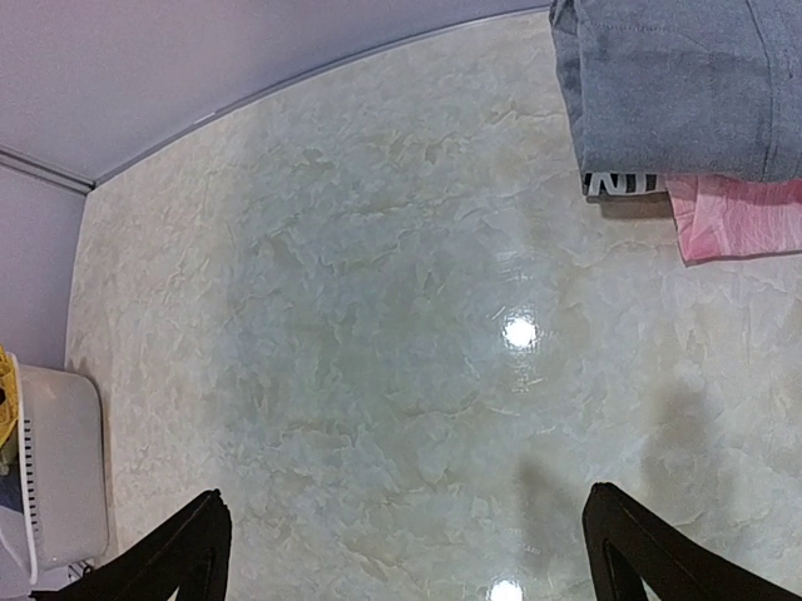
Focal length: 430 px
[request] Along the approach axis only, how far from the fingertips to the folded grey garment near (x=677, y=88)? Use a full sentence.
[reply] In the pointing direction, the distance still to close between the jaws and the folded grey garment near (x=677, y=88) is 6.1 inches.
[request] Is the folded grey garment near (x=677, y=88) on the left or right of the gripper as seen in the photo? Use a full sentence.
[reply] With the gripper as reference, the folded grey garment near (x=677, y=88) sits to the right.
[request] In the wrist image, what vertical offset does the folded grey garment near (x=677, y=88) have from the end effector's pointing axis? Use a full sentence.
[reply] To line the gripper up with the folded grey garment near (x=677, y=88) in its own frame, it must move 4.6 inches up.
